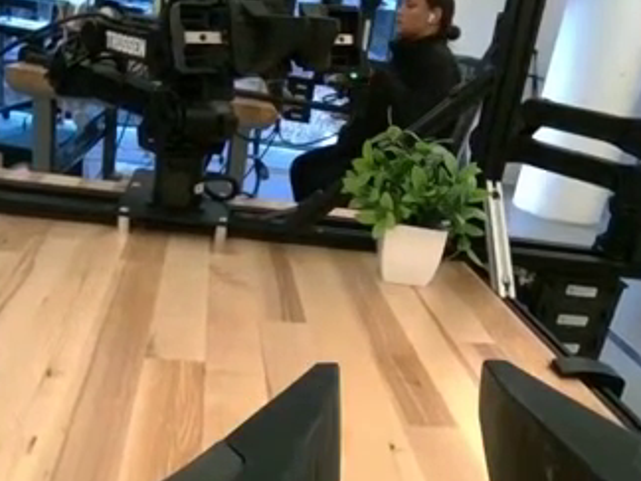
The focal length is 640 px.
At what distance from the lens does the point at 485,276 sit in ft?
2.560

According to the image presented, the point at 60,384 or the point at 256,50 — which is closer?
the point at 60,384

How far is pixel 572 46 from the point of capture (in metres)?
3.602

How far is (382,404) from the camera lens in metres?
0.461

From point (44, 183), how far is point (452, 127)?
1.705ft

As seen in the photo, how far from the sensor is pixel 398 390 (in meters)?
0.483

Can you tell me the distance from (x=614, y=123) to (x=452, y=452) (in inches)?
26.14

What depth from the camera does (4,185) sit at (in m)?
0.776

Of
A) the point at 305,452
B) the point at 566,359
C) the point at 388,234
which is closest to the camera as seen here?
the point at 305,452

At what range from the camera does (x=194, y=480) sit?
6.5 centimetres

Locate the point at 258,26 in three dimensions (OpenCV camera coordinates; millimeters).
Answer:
(-51, -181, 559)

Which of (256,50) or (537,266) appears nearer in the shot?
(256,50)

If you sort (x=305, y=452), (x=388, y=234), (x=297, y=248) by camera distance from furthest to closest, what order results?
(x=297, y=248), (x=388, y=234), (x=305, y=452)

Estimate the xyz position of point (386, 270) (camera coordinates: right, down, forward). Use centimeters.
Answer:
(7.4, 3.3, 70.1)

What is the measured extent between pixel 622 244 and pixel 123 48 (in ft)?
2.369

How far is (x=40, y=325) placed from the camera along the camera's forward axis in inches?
19.59

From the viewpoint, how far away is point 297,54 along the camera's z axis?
1.884 ft

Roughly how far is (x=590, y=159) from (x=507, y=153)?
0.176 metres

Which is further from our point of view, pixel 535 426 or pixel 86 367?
pixel 86 367

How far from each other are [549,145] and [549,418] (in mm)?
960

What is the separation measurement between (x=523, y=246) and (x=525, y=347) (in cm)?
33.0

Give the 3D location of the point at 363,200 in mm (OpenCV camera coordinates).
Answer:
(46, -41, 679)

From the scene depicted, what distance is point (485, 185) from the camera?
2.505 ft
